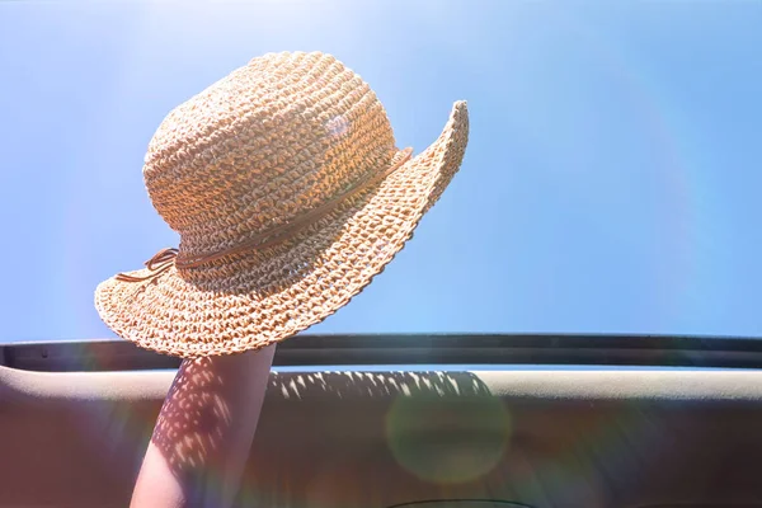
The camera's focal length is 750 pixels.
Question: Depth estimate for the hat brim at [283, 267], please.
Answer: 57.5 cm

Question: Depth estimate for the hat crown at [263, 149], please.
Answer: 57.5 cm

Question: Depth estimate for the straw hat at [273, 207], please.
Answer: 57.9 cm

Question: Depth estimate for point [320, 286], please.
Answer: 55.4 cm

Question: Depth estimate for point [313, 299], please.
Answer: 55.0 cm

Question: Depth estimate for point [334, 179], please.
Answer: 59.7 cm

